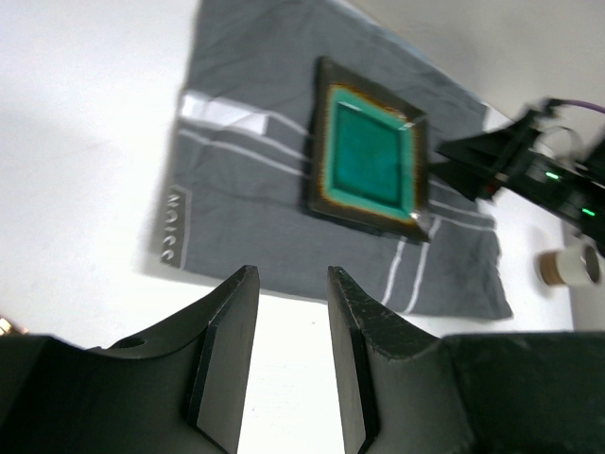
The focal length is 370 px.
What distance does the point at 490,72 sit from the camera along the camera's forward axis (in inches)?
26.00

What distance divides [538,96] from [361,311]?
0.800 m

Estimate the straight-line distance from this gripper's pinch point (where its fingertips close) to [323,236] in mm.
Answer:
277

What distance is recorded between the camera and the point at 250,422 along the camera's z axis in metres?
0.348

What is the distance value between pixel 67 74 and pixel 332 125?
0.281m

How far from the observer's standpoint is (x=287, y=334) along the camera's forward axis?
0.388 m

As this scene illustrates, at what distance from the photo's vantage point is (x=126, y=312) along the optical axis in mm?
309

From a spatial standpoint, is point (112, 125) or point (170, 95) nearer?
point (112, 125)

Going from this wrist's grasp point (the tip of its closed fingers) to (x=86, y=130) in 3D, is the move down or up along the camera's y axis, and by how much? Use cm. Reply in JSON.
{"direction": "up", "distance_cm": 10.5}

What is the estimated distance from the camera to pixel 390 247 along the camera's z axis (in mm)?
484

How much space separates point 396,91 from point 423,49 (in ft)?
0.500

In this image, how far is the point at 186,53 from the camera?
386 mm

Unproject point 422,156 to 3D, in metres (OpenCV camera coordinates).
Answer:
(0.172, -0.112, 0.543)

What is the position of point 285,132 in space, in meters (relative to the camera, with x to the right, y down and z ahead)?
(-0.023, -0.114, 0.423)

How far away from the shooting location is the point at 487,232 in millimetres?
595

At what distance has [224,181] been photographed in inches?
14.62

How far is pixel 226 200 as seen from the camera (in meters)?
0.368

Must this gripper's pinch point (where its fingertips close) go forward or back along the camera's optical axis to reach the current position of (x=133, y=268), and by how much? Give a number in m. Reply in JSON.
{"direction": "forward", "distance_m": 0.170}

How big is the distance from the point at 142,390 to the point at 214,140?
0.349m

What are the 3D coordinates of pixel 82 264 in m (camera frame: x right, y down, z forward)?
(-0.181, 0.026, 0.299)

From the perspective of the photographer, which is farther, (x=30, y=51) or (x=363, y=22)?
(x=363, y=22)

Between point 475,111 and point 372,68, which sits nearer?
point 372,68

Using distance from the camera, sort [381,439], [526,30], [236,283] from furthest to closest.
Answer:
1. [526,30]
2. [236,283]
3. [381,439]

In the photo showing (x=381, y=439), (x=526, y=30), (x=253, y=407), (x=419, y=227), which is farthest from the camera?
(x=526, y=30)

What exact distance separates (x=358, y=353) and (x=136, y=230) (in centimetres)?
30.3

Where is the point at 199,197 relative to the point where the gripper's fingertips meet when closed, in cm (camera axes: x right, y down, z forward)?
(-9.4, -5.0, 20.1)

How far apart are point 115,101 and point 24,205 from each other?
0.398 feet
